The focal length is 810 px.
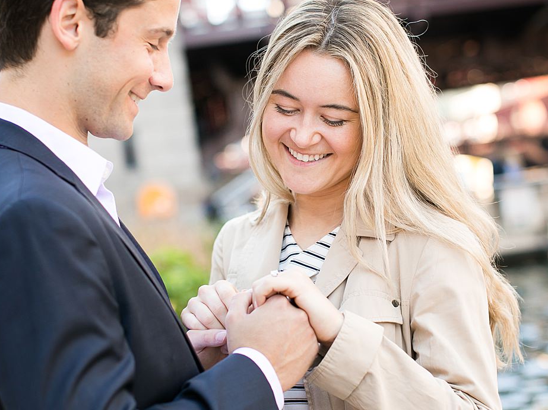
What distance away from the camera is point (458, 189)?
2.21 m

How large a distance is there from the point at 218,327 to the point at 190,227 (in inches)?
337

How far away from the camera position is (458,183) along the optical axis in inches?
88.1

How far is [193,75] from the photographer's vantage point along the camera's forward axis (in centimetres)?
2648

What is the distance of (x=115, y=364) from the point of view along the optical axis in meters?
1.31

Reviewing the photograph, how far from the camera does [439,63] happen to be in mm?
29821

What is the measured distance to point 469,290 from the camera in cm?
198

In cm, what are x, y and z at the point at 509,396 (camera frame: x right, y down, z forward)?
(188, 153, 648)

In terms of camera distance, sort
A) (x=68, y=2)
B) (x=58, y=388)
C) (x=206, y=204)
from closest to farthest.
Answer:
(x=58, y=388) < (x=68, y=2) < (x=206, y=204)

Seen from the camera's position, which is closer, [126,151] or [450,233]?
[450,233]

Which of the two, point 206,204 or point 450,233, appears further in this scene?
point 206,204

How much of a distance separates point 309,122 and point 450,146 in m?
0.48

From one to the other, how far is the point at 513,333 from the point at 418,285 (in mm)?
461

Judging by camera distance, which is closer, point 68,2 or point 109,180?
point 68,2

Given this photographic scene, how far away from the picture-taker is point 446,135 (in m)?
2.28

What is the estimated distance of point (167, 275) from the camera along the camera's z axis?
5818mm

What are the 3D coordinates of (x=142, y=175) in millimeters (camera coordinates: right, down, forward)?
(-2836, -638, 17570)

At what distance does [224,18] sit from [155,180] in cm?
796

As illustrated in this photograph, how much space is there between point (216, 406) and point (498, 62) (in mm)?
28747

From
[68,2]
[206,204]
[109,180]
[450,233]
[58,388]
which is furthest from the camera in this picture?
[206,204]

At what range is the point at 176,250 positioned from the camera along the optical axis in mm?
7366

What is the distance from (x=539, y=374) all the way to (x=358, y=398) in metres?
5.66

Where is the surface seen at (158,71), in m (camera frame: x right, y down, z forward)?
(-0.23, -0.27, 1.63)
